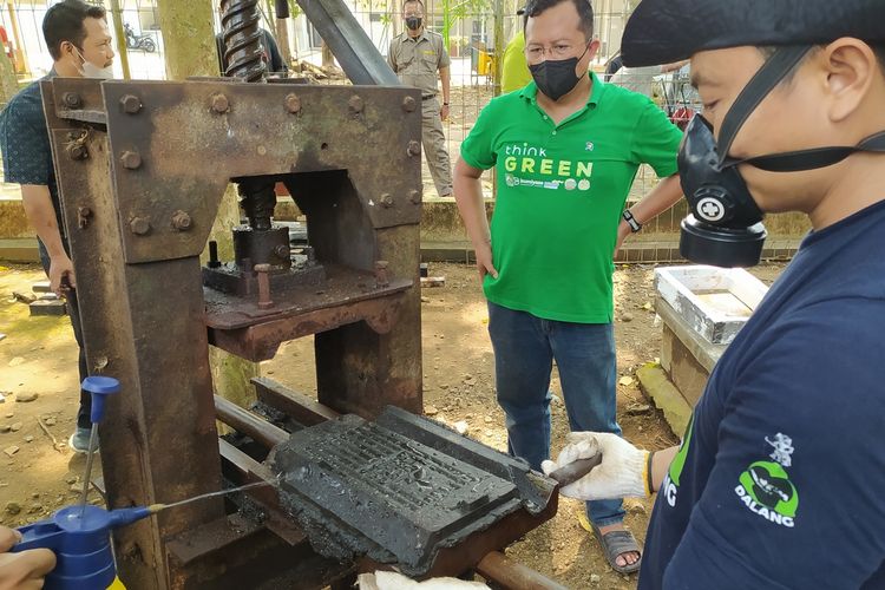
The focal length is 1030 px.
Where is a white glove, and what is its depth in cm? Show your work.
Location: (608, 472)
Opposite edges: (544, 461), (649, 476)
Size in pixels = sqrt((649 - 544)^2 + (476 - 461)^2) = 106 px
Real size ≈ 19.0 cm
Depth = focal length * real size / size in pixels = 1030 * 19.0 / 106 = 184.6 cm
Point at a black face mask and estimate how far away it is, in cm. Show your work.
Location: (556, 76)
Opposite edges: (538, 85), (589, 48)
Size in pixels = sqrt((589 - 538)^2 + (85 - 48)^2) = 63 px
Real size ≈ 15.1 cm
Depth = focal length * real size / size in pixels = 1030 * 15.1 / 63 = 246.9 cm
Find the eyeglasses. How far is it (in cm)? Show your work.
Location: (549, 52)
Opposite edges: (525, 53), (574, 50)
Size in pixels = sqrt((574 - 525)^2 + (53 - 50)^2) = 49 px
Real size ≈ 11.7 cm
Depth = focal length * real size / size in pixels = 1030 * 11.7 / 49 = 245.9 cm
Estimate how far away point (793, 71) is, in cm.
129.4
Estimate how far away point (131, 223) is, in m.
1.66
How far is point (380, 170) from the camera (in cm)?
192.1
